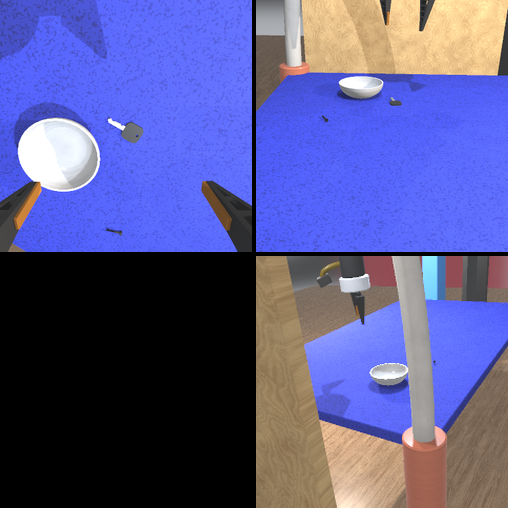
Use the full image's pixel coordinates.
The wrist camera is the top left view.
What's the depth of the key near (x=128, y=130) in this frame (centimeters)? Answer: Somewhere near 29.4 cm.
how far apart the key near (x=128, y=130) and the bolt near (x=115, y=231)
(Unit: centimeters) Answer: 18.8 cm
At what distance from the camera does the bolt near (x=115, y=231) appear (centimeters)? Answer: It's about 35.7 cm away.
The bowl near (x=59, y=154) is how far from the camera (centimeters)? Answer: That's 30.3 cm.
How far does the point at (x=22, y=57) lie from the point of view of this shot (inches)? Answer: About 10.2 in.
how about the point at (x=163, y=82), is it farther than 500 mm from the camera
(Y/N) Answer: N.
